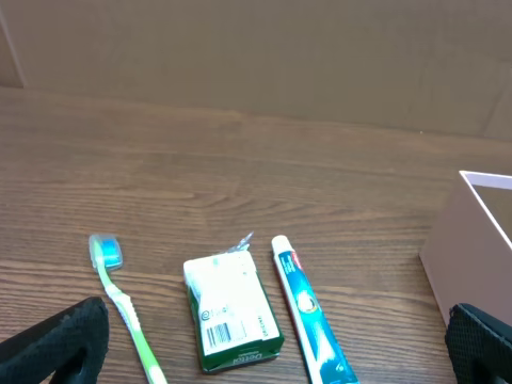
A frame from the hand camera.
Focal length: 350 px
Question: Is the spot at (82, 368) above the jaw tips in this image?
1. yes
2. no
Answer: 2. no

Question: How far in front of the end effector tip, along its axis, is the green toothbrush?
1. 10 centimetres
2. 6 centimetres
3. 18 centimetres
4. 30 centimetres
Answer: 3. 18 centimetres

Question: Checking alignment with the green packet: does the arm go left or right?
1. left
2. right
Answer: 1. left

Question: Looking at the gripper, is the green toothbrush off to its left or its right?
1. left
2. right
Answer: 1. left

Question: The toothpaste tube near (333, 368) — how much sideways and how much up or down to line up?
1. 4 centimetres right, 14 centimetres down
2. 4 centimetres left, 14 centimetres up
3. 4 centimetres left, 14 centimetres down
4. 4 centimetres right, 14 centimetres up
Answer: 1. 4 centimetres right, 14 centimetres down

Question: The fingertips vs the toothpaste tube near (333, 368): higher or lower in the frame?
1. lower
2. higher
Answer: 2. higher

